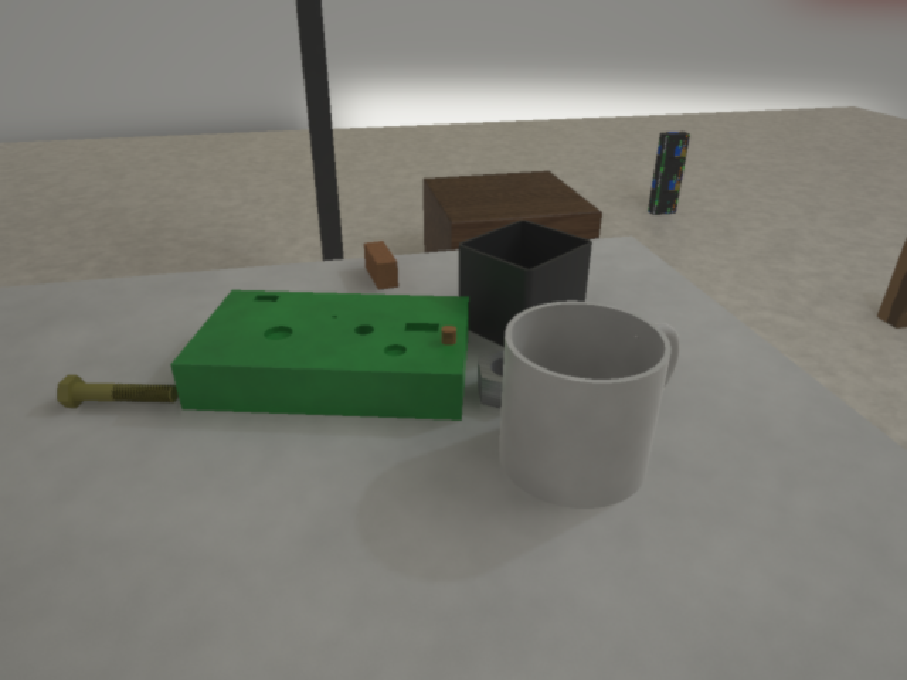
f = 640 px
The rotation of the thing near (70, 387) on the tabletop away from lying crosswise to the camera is 2 deg.
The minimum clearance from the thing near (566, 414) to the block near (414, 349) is 1.2 in.
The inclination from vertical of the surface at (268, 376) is 0 deg.
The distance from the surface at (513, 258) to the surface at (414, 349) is 6.4 in.
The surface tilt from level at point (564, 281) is 90 deg.
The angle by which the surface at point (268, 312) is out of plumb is 90 deg.
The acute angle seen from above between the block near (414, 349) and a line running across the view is 3 deg.
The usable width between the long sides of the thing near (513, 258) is 2.6 in.
